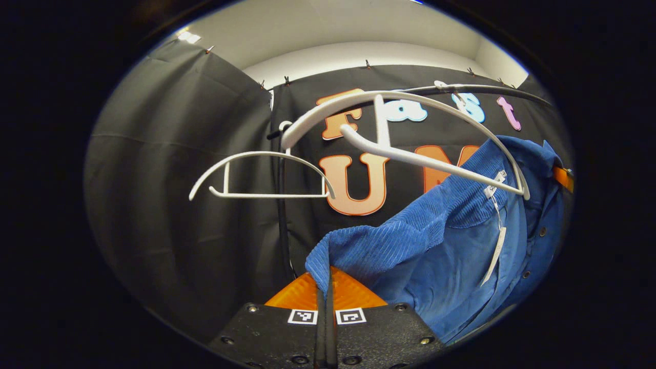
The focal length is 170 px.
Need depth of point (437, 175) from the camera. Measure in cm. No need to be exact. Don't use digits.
fifty-seven centimetres
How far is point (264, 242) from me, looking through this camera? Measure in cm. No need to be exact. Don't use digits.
seventy-one centimetres
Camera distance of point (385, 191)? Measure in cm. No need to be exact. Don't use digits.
sixty-five centimetres
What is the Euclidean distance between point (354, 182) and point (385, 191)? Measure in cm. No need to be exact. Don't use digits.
fourteen centimetres
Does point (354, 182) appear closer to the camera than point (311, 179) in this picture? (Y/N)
Y
